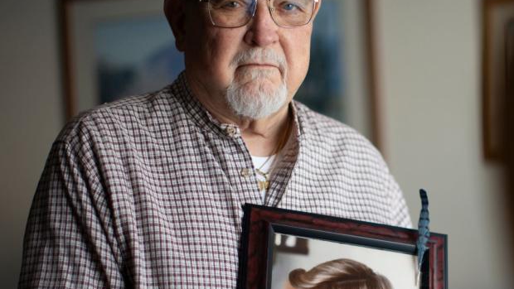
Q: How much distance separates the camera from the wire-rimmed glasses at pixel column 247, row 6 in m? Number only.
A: 1.59
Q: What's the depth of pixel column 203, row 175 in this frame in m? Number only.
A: 1.59
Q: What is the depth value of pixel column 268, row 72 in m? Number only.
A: 1.61
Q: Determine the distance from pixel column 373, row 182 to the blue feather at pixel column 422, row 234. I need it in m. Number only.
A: 0.18
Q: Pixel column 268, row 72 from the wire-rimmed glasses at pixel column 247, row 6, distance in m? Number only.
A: 0.08
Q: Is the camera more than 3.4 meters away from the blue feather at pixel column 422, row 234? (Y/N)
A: N.
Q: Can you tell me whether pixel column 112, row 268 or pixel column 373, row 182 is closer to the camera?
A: pixel column 112, row 268
